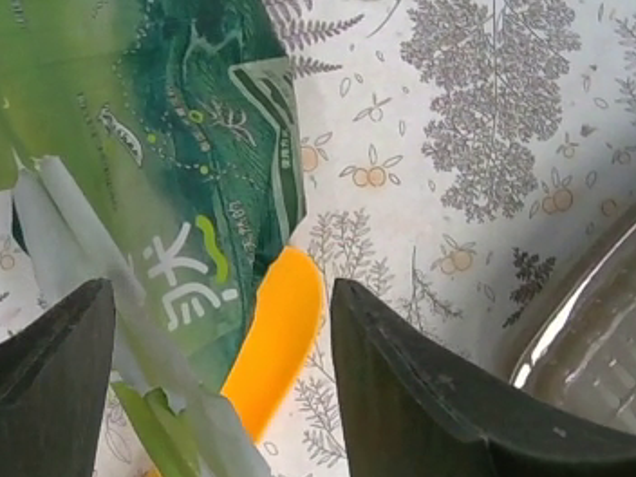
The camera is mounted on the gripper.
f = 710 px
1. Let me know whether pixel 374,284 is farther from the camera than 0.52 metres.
no
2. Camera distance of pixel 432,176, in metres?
About 0.370 metres.
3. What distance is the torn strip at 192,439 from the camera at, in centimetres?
The camera is 17.6 centimetres from the torn strip at 192,439.
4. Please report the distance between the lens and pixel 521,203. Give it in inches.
The depth is 14.8 inches.
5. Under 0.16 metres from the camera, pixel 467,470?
yes
